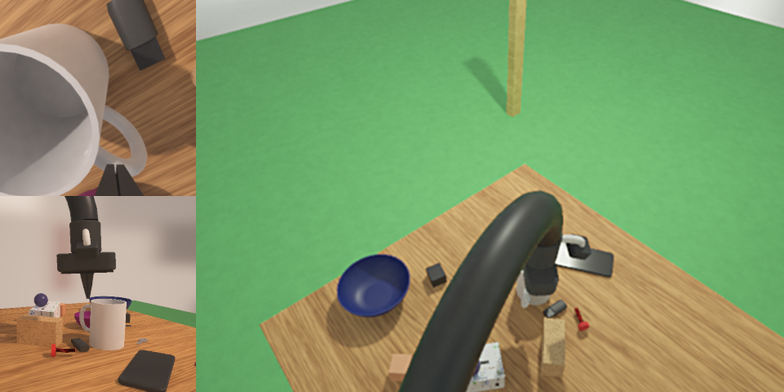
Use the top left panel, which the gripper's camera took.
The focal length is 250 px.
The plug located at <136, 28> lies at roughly 6.7 inches from the camera.
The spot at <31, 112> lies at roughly 8.0 inches from the camera.
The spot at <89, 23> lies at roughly 7.4 inches from the camera.
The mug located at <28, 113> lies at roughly 7.8 inches from the camera.
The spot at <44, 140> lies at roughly 6.9 inches from the camera.
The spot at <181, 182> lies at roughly 9.1 inches from the camera.
